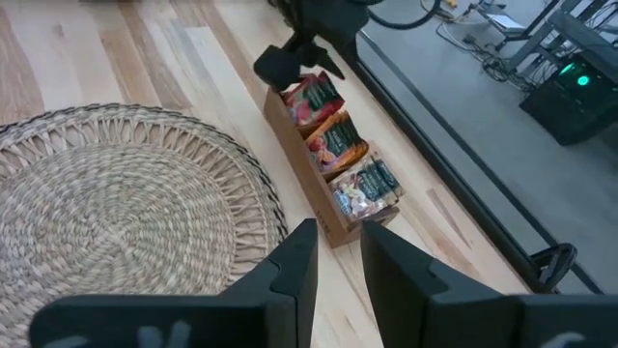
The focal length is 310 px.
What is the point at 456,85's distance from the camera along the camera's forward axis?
2396 millimetres

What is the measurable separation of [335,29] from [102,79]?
0.337 metres

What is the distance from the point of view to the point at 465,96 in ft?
7.708

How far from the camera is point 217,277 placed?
0.325m

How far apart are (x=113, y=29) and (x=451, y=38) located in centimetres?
298.0

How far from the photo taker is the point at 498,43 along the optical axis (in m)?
2.961

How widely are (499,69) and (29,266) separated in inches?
125.80

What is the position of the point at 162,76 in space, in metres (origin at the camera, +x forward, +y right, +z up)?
(0.467, -0.221, 0.148)

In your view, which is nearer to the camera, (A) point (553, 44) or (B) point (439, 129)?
(B) point (439, 129)

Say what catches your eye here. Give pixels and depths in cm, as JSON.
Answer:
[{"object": "tea sachets", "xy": [338, 142], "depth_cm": 40.2}, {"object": "pale sachets", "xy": [367, 188], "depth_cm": 36.9}]

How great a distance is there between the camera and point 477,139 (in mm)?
2076

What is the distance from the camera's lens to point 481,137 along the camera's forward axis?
6.875ft

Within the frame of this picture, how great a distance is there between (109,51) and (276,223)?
0.367 meters

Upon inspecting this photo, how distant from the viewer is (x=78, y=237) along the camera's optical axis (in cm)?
30.9

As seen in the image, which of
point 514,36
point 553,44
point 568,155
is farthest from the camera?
point 514,36

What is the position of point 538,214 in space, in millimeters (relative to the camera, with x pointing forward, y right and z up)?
(1809, 1328, -224)

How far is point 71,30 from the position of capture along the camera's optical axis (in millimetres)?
470

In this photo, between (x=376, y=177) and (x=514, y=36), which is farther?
(x=514, y=36)
